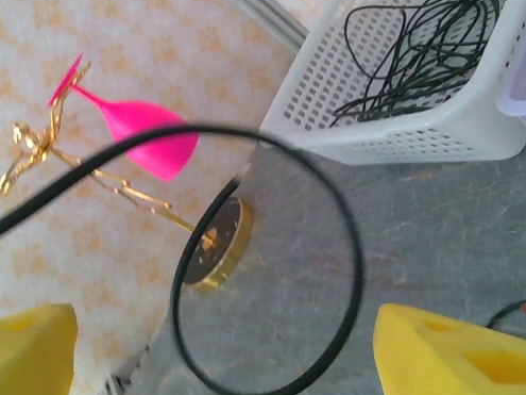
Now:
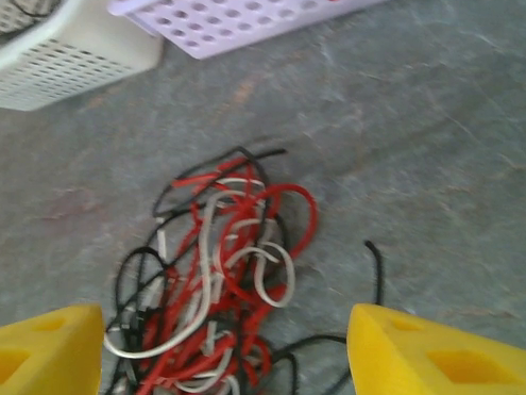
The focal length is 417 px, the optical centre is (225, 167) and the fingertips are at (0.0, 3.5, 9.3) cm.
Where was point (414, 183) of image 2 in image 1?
out of view
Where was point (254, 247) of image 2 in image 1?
out of view
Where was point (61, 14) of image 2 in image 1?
[448, 106]
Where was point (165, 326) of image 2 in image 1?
out of view
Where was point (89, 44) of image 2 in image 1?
[457, 132]
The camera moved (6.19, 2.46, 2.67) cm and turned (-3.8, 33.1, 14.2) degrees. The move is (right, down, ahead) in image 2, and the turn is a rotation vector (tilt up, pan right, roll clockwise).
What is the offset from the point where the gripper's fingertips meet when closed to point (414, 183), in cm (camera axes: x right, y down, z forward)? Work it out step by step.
Match in image 1: out of view, so can't triangulate
Depth by eye: about 20.2 cm
Right of the camera = (x - centre x) * depth / focal length = (414 - 225) * 20.2 / 417 = 9.2 cm
Down from the camera = (y - centre y) * depth / focal length = (183 - 167) * 20.2 / 417 = 0.8 cm
Offset = (right, down, depth) - fingertips = (9.2, 0.8, 20.2) - (0.0, 3.5, 9.3) = (9.2, -2.7, 10.9) cm
Would the fingertips close on that exact spot? no
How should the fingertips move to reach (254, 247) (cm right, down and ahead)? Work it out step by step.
Match in image 1: out of view, so can't triangulate
Depth by eye: about 21.6 cm
Right of the camera = (x - centre x) * depth / focal length = (254 - 225) * 21.6 / 417 = 1.5 cm
Down from the camera = (y - centre y) * depth / focal length = (247 - 167) * 21.6 / 417 = 4.1 cm
Offset = (right, down, depth) - fingertips = (1.5, 4.1, 21.6) - (0.0, 3.5, 9.3) = (1.5, 0.6, 12.3) cm
Would the fingertips close on that exact spot? no
